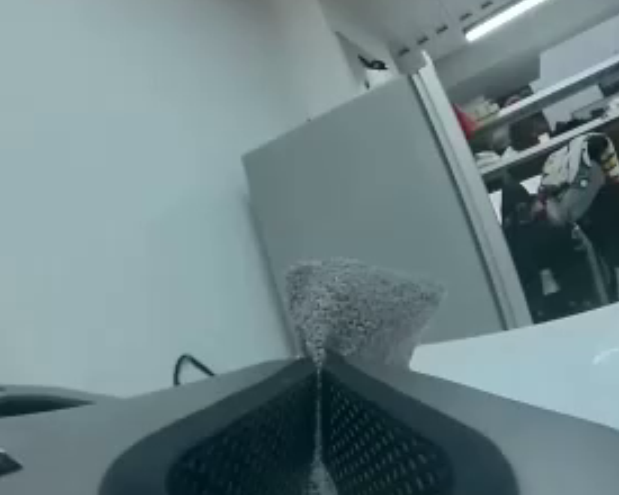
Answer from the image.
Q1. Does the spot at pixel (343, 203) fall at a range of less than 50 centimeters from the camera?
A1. No

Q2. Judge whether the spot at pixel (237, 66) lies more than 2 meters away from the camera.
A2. No

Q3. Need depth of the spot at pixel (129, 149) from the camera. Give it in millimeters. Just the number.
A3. 1002

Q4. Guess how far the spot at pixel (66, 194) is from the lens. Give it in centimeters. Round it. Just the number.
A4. 82

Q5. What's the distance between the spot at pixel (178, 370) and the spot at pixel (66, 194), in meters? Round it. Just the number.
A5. 0.58

